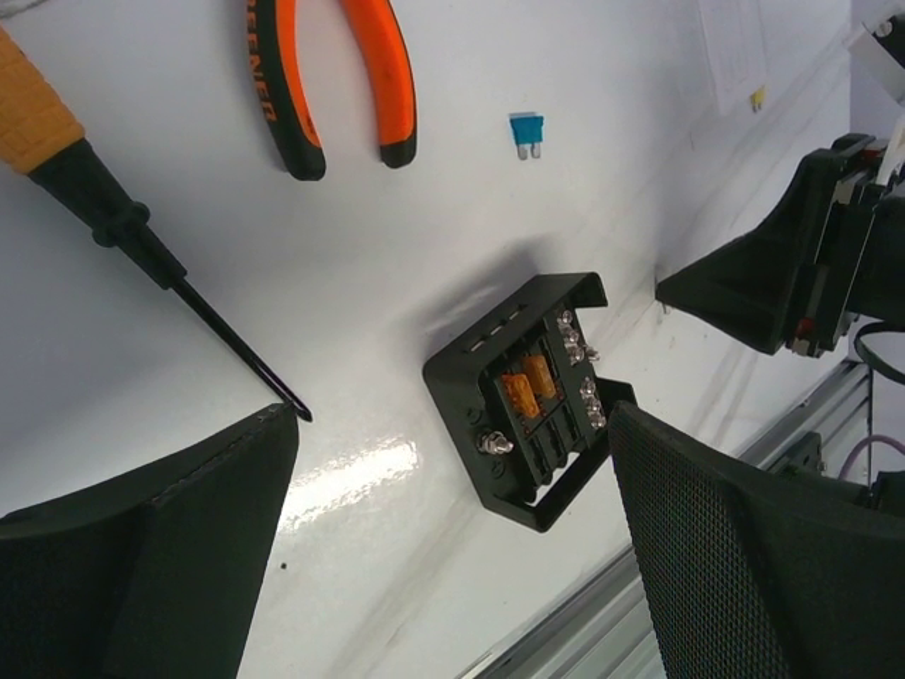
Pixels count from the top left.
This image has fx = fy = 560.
* **closer to fingertips, the screwdriver near (156, 269) vs the loose blue fuse near (526, 135):** screwdriver
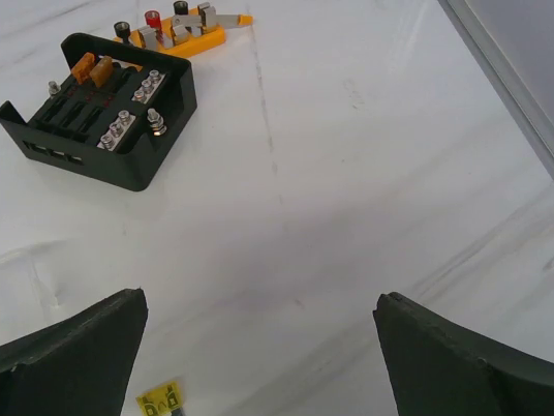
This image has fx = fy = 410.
* **closer to fingertips, the orange fuse strip near (179, 31) vs the fuse box near (100, 109):** fuse box
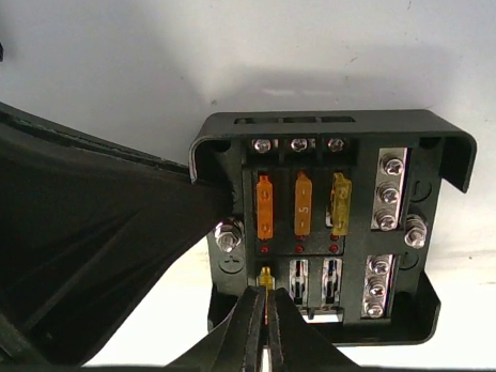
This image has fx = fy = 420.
* **closer to fingertips, the fuse box near (335, 232) vs the small yellow fuse near (267, 276):** small yellow fuse
